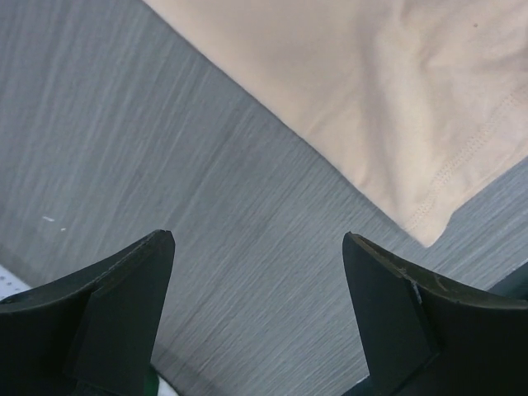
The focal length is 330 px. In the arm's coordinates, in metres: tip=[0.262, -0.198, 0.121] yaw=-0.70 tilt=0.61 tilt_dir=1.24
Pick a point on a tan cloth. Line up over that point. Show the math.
Tan cloth: pixel (407, 91)
Going straight down, the gripper lands at: (293, 182)
Gap right in the image ≈ 0.074 m
Gap up in the image ≈ 0.067 m
Image right, in the arm's axes = (cos(yaw), sin(yaw)) = (cos(-0.70), sin(-0.70)) = (0.765, -0.644)
Image up, in the arm's axes = (-sin(yaw), cos(yaw)) = (0.644, 0.765)
Move = gap right * image right + gap up * image up = 0.074 * (0.765, -0.644) + 0.067 * (0.644, 0.765) = (0.100, 0.004) m
Target = tip + move = (0.262, -0.198) + (0.100, 0.004) = (0.362, -0.194) m
Distance to move = sqrt(0.100^2 + 0.004^2) = 0.100 m
Already lined up (within 0.02 m)? 0.100 >= 0.02, so no
